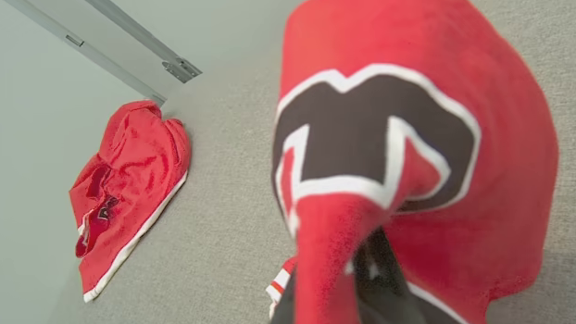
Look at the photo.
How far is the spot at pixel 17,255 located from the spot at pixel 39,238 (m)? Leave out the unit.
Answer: 0.05
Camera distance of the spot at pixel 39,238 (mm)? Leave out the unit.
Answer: 1014
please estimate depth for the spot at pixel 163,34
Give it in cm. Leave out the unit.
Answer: 115
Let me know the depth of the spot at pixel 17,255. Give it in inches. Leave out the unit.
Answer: 39
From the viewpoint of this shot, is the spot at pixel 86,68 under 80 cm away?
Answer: No.
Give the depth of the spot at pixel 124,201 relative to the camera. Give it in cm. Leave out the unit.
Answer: 59
